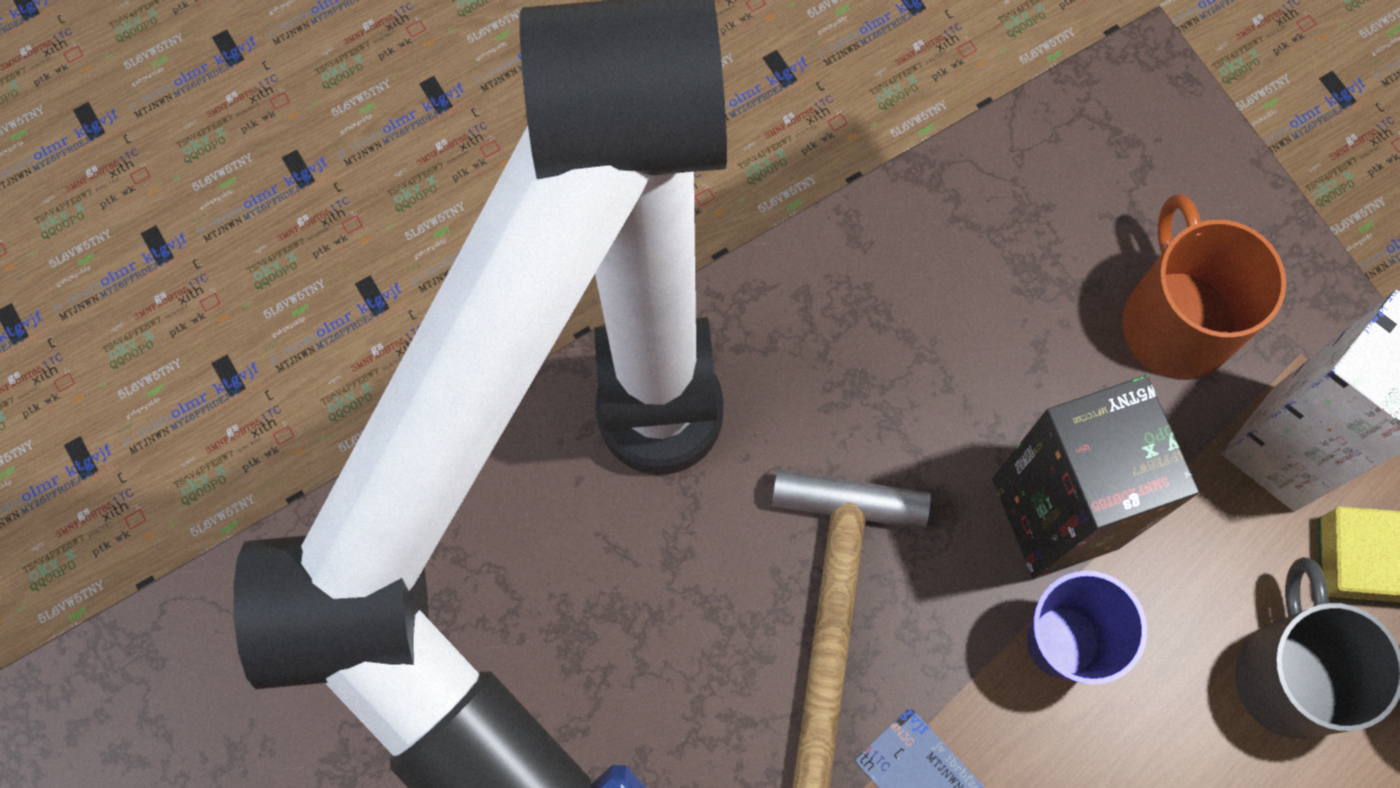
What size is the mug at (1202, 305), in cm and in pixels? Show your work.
Actual size: about 12.2 cm
Edges: (1175, 378), (1234, 222)
Apparent size = sqrt((1234 - 1175)^2 + (378 - 222)^2) = 167 px
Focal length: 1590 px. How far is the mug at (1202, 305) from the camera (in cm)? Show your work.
Distance = focal length * actual size / apparent size = 1590 * 12.2 / 167 = 116.2 cm
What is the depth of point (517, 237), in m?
0.640
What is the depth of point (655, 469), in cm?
113.6
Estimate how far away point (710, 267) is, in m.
1.199
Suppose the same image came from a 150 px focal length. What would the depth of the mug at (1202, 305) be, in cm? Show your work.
Distance = focal length * actual size / apparent size = 150 * 12.2 / 167 = 11.0 cm
